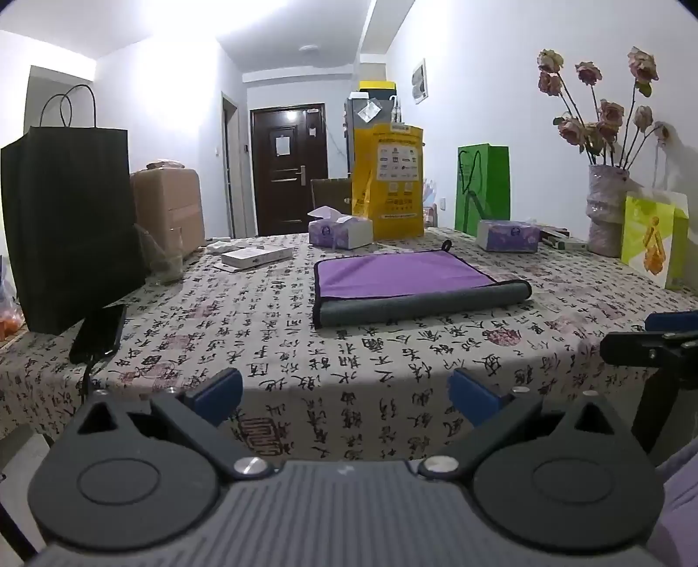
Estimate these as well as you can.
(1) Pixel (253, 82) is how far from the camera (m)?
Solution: Pixel (253, 82) sits about 4.191 meters away.
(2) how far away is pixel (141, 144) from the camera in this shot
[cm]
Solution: Somewhere near 209.2 centimeters.
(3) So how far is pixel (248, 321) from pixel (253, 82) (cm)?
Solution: Approximately 519.8 centimeters.
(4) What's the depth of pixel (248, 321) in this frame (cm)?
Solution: Around 40.4 centimeters.
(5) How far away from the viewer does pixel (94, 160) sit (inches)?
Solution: The depth is 15.8 inches.
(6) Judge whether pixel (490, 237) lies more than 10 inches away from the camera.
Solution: Yes.
